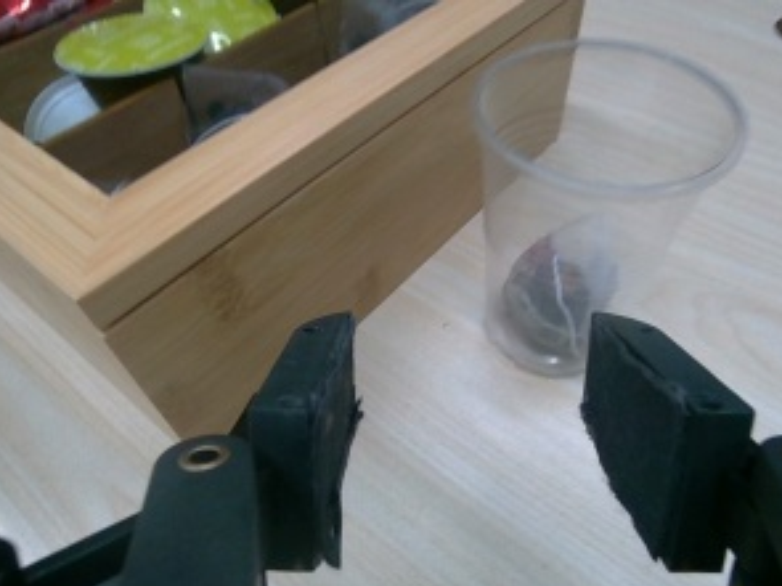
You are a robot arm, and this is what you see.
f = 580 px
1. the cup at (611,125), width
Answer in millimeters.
63 millimeters
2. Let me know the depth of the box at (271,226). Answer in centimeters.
15.7 centimeters
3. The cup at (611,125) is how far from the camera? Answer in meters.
0.184 meters
